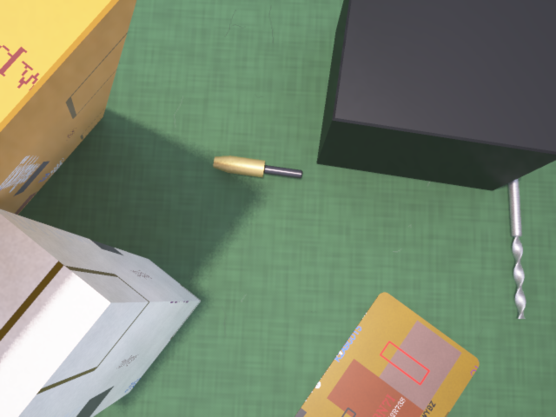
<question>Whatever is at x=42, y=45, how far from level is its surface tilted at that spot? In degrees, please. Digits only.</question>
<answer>23</answer>
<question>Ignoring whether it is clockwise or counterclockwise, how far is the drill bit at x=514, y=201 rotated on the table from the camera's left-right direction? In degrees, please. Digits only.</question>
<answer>89</answer>
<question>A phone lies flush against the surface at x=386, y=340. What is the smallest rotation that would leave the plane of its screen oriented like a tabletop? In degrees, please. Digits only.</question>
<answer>0</answer>
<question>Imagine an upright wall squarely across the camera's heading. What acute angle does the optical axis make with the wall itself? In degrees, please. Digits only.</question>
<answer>10</answer>
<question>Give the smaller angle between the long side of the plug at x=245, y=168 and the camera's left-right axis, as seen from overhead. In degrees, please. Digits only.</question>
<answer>8</answer>
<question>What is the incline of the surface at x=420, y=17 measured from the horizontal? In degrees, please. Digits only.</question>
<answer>0</answer>
